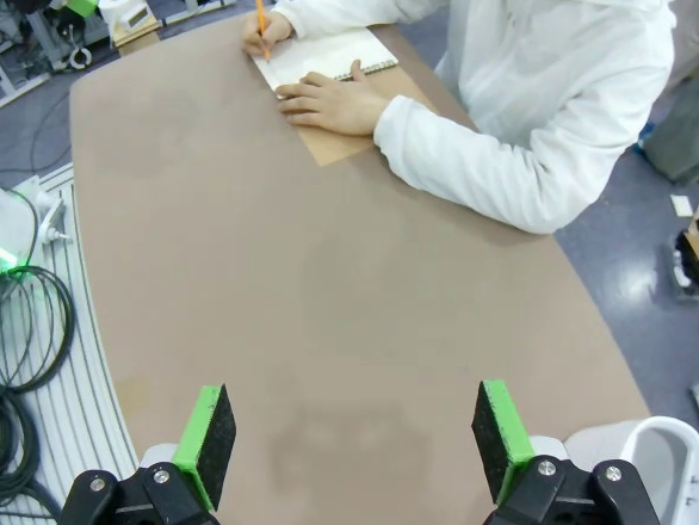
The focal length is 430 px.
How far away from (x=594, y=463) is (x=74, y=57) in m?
2.48

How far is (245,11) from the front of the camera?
1985 mm

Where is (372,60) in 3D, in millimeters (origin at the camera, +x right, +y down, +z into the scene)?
(37, -334, 664)

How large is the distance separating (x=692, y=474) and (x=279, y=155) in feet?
2.11

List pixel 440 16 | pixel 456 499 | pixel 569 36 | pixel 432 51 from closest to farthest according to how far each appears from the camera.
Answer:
pixel 456 499 → pixel 569 36 → pixel 432 51 → pixel 440 16

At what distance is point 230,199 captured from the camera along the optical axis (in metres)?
0.55

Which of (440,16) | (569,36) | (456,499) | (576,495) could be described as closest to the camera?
(576,495)

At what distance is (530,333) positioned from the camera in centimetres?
49.4

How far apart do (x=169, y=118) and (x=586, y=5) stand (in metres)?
0.61

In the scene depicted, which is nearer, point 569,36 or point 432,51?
point 569,36

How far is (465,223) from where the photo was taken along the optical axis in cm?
55.2

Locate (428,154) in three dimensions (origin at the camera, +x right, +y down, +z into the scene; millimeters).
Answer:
(99, -136, 528)

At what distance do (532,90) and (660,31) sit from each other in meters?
0.21

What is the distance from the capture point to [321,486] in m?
0.42

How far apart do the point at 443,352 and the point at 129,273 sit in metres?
0.40

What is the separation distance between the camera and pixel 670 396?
1310mm

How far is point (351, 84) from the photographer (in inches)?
23.33

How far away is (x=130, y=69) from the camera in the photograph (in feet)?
2.17

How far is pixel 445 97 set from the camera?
639 millimetres

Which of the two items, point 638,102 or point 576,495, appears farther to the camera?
point 638,102

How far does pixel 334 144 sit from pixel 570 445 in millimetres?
492

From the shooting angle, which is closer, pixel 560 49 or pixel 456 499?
pixel 456 499

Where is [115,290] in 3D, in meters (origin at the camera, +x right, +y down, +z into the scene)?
(-0.299, 0.034, 0.498)
